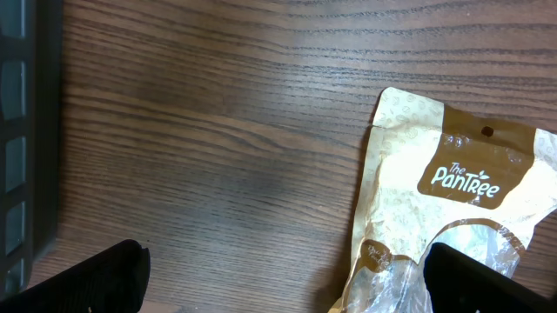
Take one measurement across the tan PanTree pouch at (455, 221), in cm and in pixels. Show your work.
Physical size ≈ 13.4 cm
Edges: (359, 199), (530, 238)
Size in the image = √((530 − 359)² + (238 − 199)²) = 175 px
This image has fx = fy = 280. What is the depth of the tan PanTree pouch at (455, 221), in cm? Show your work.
Depth = focal length × physical size / size in the image = 280 × 13.4 / 175 = 21.4 cm
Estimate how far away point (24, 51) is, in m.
0.13
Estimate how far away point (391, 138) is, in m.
0.19
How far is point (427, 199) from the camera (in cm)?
19.6
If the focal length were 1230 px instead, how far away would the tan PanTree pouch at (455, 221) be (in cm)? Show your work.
Depth = focal length × physical size / size in the image = 1230 × 13.4 / 175 = 94.2 cm
